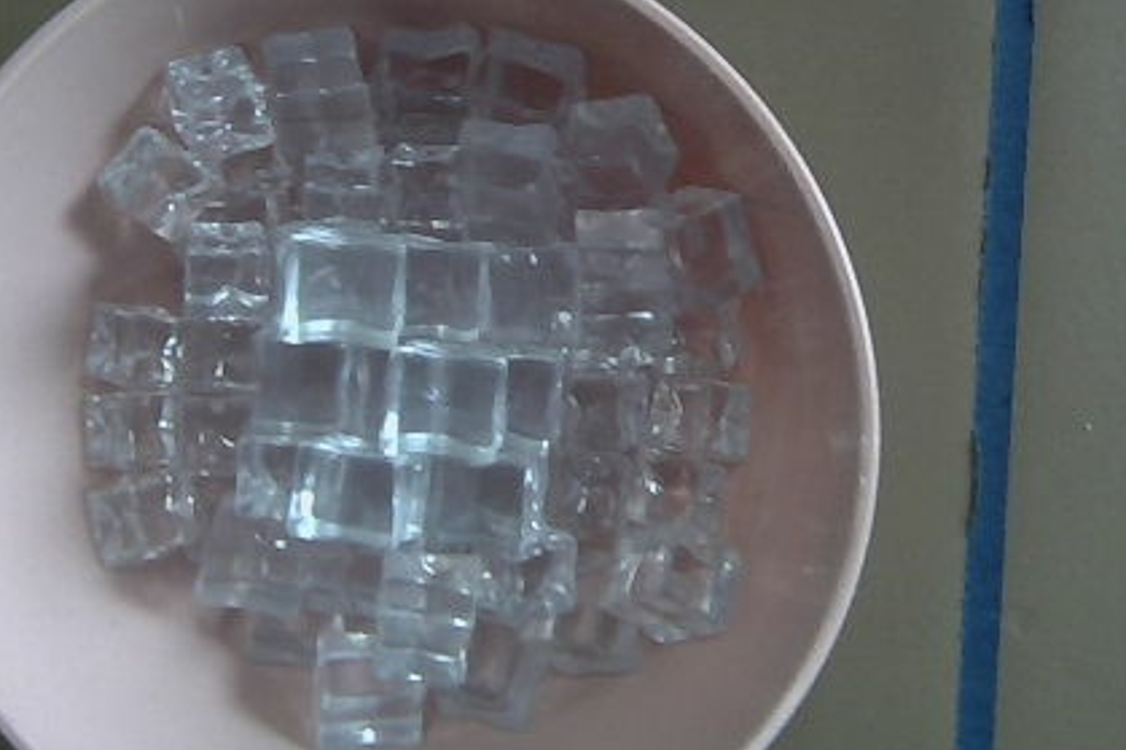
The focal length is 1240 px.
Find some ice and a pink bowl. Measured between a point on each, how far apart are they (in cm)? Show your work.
Ice: at (219, 108), depth ~ 28.7 cm
Pink bowl: at (98, 668), depth ~ 28.3 cm
Difference across the image ~ 13.0 cm
Depth difference = 28.7 - 28.3 = 0.4 cm
Distance = sqrt(difference across the image**2 + depth difference**2) = sqrt(13.0**2 + 0.4**2) = 13.0 cm
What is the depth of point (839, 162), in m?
0.33
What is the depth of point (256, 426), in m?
0.30
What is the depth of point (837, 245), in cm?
23.8
